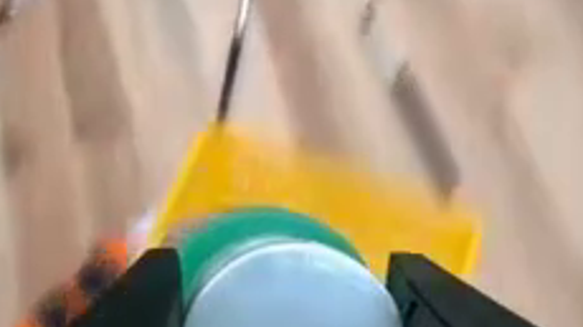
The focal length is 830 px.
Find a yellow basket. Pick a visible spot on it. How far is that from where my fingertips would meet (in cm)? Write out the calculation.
Where the fingertips would meet: at (288, 285), depth ≈ 10.9 cm
Yellow basket: at (244, 171), depth ≈ 45.9 cm
Forward = object depth - fingertip depth = 45.9 - 10.9 = 35.0 cm
Right of the fingertips ≈ 1.0 cm
Down from the fingertips ≈ -0.4 cm
Total distance = √(forward² + right² + down²) = √(35.0² + 1.0² + (-0.4)²) = 35.0 cm
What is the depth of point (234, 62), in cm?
52.2
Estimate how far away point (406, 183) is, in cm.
48.4
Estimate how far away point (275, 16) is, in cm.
53.8
